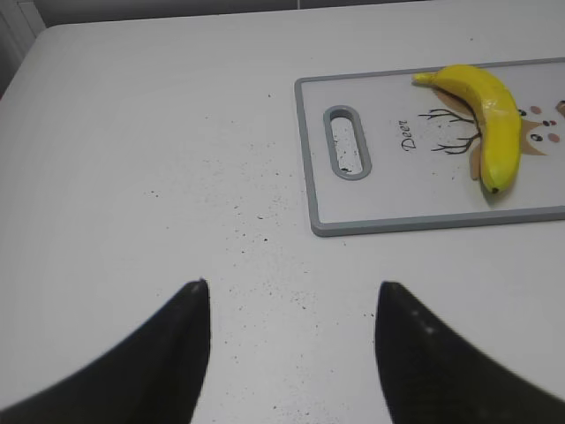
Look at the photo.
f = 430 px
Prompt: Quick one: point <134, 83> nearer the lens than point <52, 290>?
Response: No.

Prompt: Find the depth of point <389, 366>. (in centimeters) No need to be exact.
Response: 11

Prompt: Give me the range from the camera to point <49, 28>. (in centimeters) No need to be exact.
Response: 64

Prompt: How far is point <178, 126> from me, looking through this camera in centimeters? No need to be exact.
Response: 50

